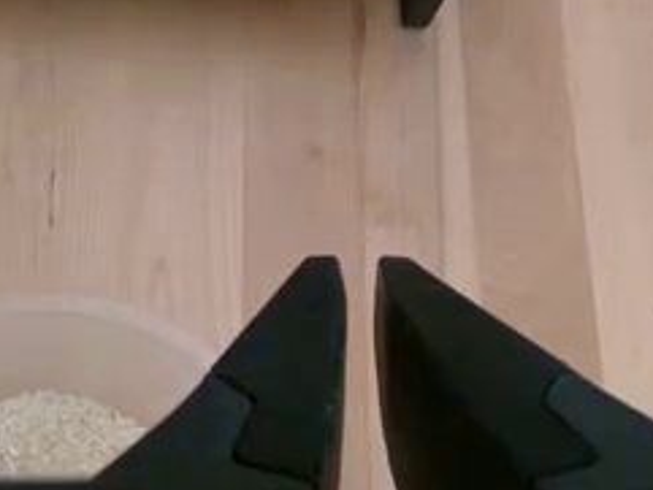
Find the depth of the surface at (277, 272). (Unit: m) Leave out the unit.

0.344

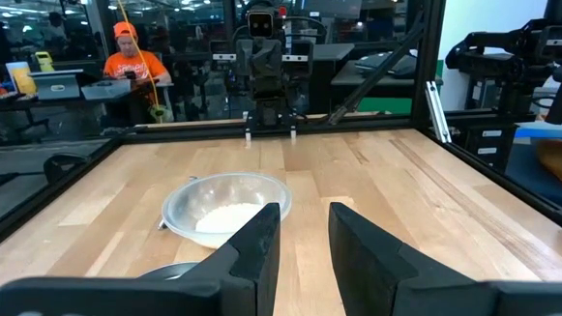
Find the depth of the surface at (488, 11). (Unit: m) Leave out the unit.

2.876

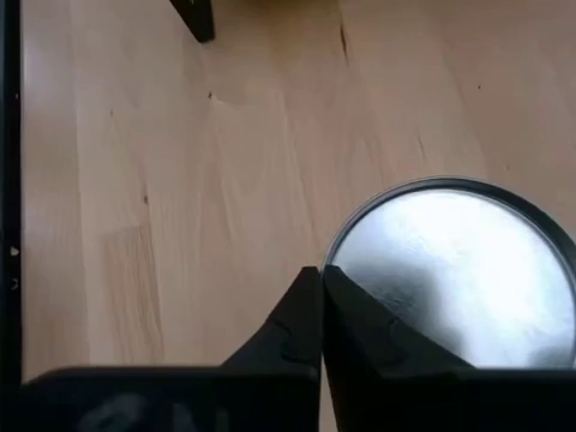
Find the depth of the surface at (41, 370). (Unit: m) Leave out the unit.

0.221

